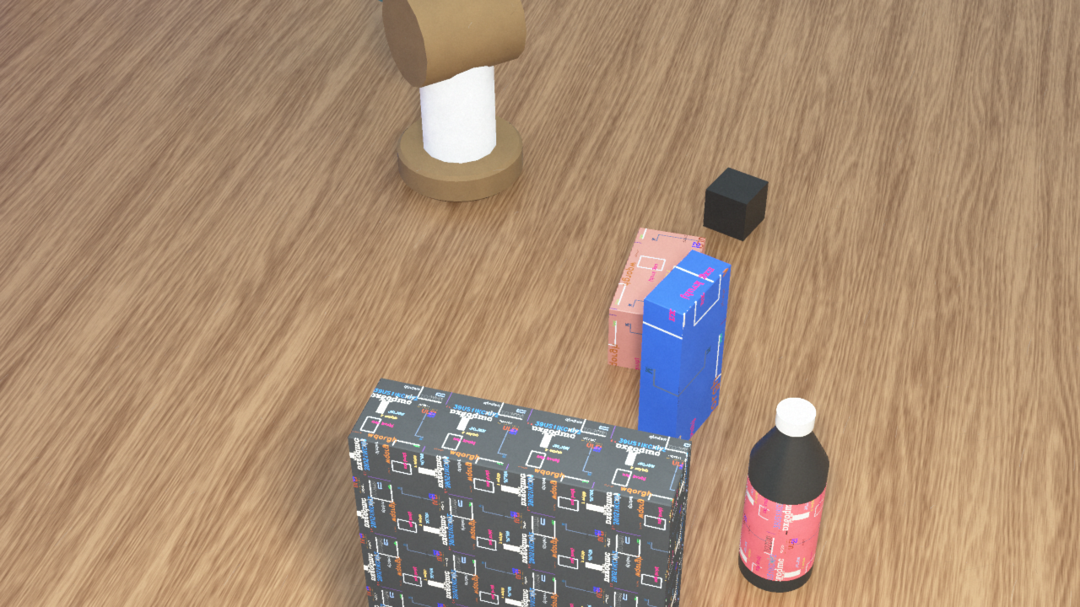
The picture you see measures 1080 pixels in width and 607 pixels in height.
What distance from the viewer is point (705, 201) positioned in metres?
1.641

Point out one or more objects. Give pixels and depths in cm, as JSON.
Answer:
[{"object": "bottle", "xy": [784, 501], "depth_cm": 120.6}]

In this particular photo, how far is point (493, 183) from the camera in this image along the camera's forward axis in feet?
5.553

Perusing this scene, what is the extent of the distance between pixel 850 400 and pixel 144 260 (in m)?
0.746

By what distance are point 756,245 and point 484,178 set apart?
30.4cm

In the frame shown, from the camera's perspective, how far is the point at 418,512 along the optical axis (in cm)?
100.9

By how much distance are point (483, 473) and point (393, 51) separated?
79.2cm

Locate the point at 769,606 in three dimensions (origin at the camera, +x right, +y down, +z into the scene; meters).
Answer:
(0.190, 0.250, 1.266)

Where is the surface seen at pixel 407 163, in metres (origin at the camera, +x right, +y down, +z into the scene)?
(-0.146, -0.156, 1.700)

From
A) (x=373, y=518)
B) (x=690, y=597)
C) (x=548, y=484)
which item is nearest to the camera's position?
(x=548, y=484)

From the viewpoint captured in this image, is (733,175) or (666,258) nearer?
(666,258)

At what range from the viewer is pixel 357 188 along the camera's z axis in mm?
1721

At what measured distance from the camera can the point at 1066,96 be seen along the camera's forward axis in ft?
6.083

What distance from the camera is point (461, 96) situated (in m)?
1.642

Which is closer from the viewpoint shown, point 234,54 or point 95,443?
point 95,443

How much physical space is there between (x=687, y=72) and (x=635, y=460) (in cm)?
102.2

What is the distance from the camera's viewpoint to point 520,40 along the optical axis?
5.318 ft

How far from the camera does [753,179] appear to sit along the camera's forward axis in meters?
1.644
